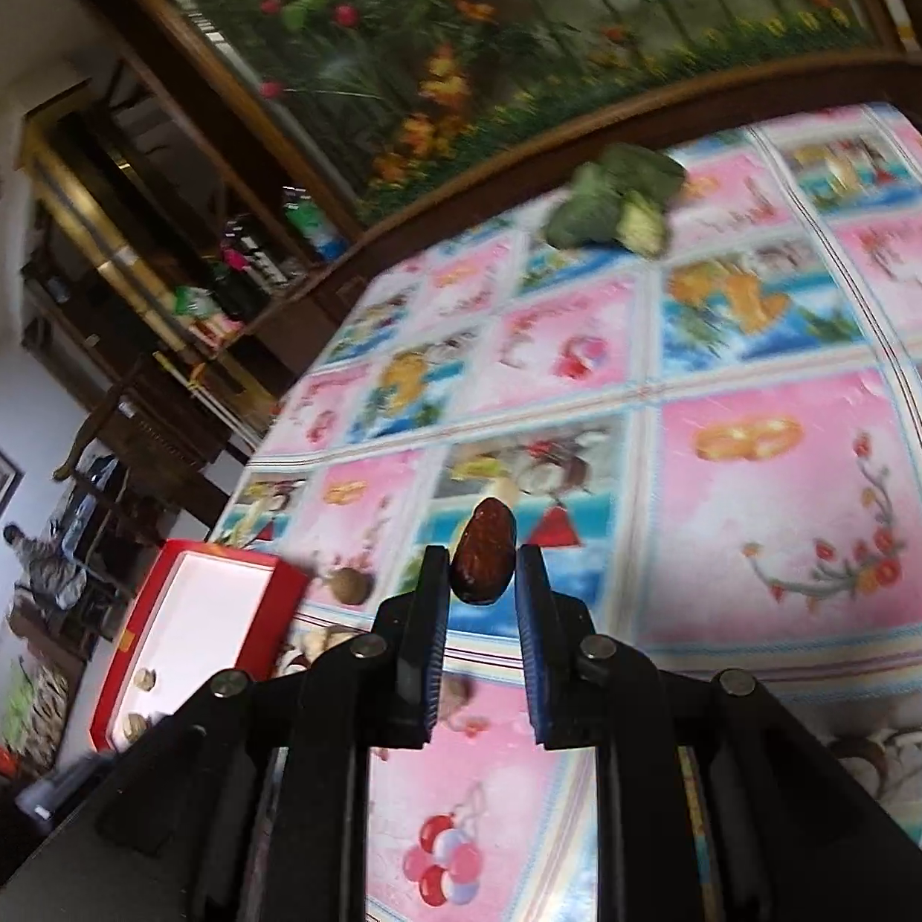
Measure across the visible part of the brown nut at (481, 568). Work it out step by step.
Physical span ≈ 3.0 cm
Endpoints: (468, 603), (506, 506)
Span in the image = √((506 - 468)² + (603 - 506)²) = 104 px
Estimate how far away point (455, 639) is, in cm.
20.8
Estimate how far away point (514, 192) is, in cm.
111.5
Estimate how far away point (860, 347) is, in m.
0.170
